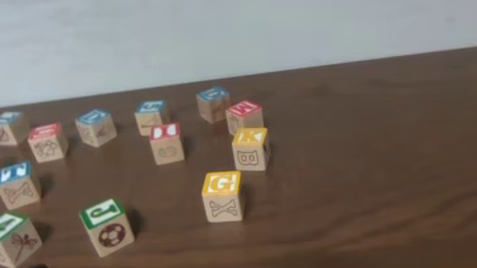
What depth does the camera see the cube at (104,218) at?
Approx. 33.6 centimeters.
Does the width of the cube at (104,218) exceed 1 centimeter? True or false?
True.
